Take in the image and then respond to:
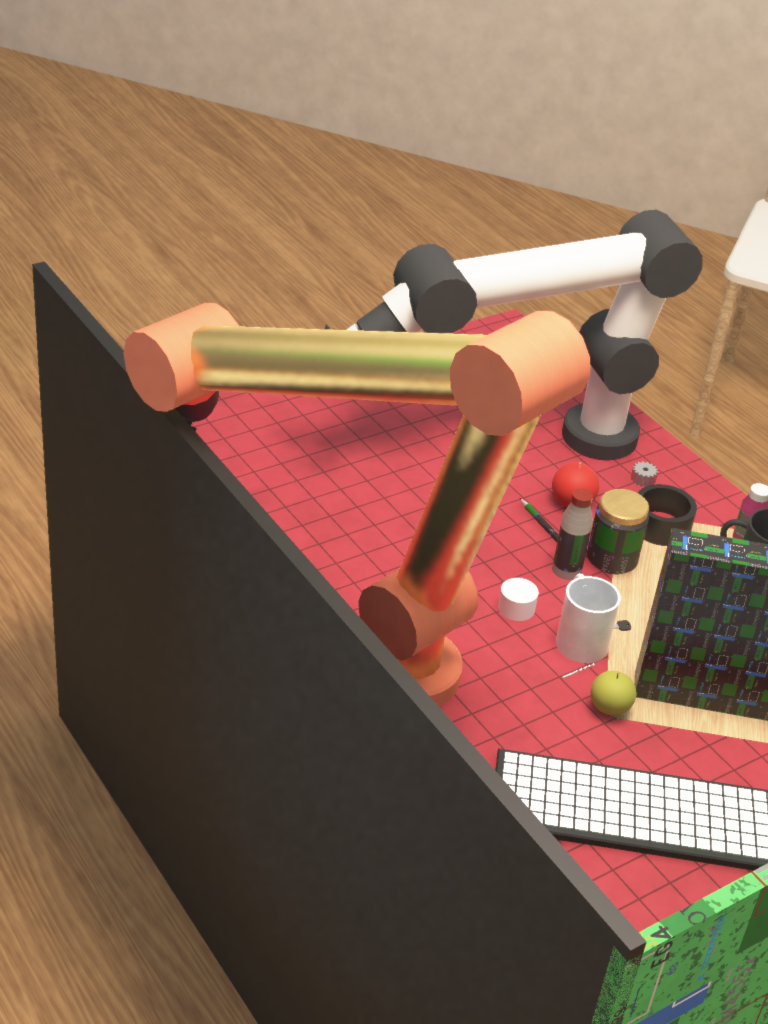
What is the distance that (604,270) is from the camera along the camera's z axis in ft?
7.855

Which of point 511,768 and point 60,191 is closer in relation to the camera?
point 511,768

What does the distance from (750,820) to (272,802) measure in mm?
630

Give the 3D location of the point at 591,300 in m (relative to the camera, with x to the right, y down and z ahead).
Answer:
(0.564, -0.575, 4.288)

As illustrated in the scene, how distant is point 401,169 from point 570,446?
2389mm

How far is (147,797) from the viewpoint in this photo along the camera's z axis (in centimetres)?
260.8

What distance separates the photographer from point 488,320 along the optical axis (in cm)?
292.6

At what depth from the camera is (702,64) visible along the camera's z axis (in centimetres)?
439.6

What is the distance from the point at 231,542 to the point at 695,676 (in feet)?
2.154

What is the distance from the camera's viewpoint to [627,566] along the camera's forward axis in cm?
236.9

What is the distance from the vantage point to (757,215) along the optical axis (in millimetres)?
3756

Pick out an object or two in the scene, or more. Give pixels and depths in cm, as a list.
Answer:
- cylinder [518,599]: 226.1 cm

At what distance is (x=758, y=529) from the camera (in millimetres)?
2428

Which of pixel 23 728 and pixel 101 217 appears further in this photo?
pixel 101 217

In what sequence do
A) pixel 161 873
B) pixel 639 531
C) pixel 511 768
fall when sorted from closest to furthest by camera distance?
pixel 511 768, pixel 639 531, pixel 161 873

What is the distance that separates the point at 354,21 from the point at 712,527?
275.3 cm

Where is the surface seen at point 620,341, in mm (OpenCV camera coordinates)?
(373, -269, 2489)

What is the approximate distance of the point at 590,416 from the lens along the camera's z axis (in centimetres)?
259.8
